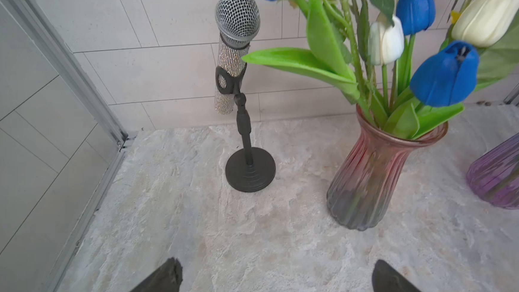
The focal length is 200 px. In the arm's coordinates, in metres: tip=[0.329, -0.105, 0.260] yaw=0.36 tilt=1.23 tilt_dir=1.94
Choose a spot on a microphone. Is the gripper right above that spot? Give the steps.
Microphone: at (238, 47)
Where the gripper would land: below the picture
Offset right in the picture ~ -0.048 m
Offset up in the picture ~ 0.227 m
Picture right, in the arm's axes = (cos(yaw), sin(yaw)) = (cos(0.36), sin(0.36)) = (0.936, 0.352)
Picture up, in the arm's axes = (-sin(yaw), cos(yaw)) = (-0.352, 0.936)
Move = offset right * picture right + offset up * picture up = -0.048 * (0.936, 0.352) + 0.227 * (-0.352, 0.936) = (-0.125, 0.196) m
New position = tip + move = (0.329, -0.105) + (-0.125, 0.196) = (0.204, 0.091) m
Length of the move = sqrt((-0.125)**2 + 0.196**2) = 0.232 m
Lined up (within 0.02 m)? 0.232 >= 0.02, so no
